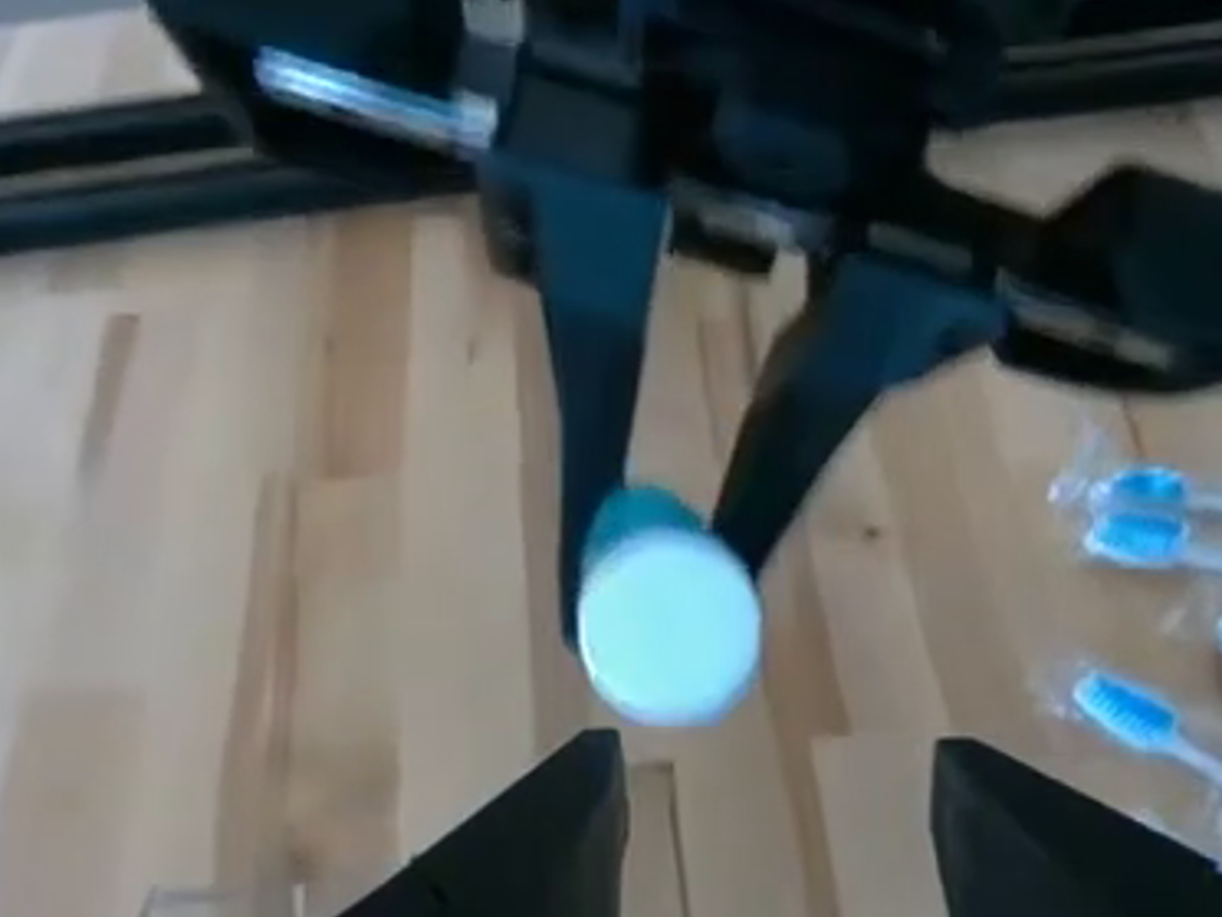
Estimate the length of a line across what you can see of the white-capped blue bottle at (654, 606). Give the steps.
Physical size ≈ 2.2 cm
Endpoints: (579, 606), (760, 606)
Apparent size = 760 − 579 = 181 px
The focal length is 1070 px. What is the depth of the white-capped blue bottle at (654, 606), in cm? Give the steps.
Depth = focal length × physical size ÷ apparent size = 1070 × 2.2 ÷ 181 = 13.0 cm
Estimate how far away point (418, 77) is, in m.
0.16
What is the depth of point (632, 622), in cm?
13.2
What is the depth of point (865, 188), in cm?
17.4
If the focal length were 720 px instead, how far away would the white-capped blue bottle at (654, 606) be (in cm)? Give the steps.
Depth = focal length × physical size ÷ apparent size = 720 × 2.2 ÷ 181 = 8.8 cm
